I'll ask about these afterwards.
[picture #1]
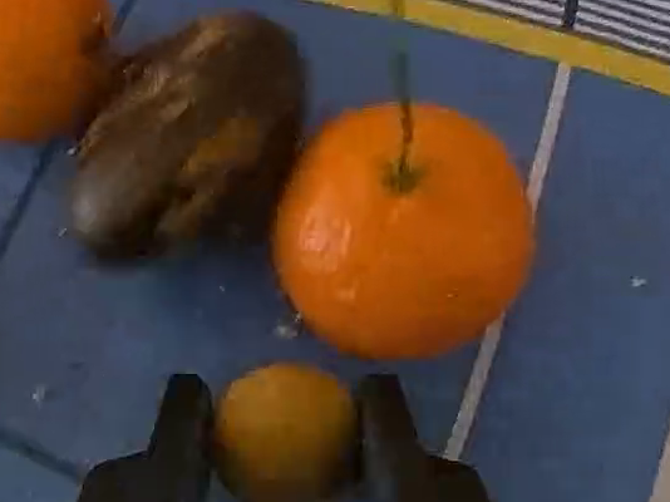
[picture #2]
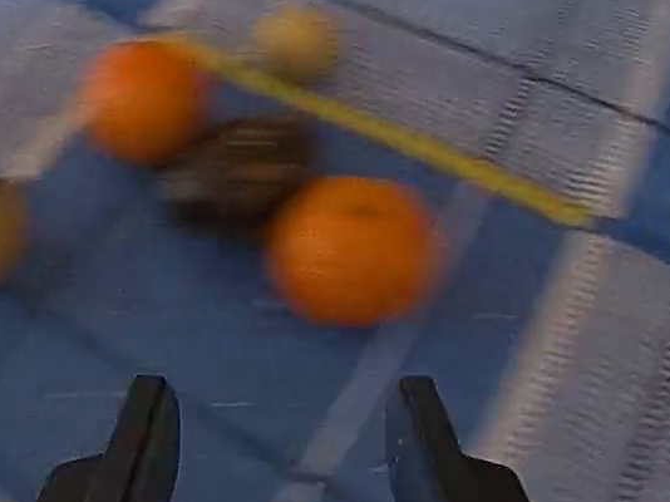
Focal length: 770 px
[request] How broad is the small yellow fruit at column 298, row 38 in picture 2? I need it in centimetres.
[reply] Approximately 2.9 centimeters
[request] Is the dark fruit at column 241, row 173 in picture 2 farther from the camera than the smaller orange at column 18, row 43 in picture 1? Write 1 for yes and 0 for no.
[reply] 1
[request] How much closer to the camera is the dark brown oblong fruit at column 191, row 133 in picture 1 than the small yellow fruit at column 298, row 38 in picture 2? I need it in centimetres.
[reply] 13.8 centimeters
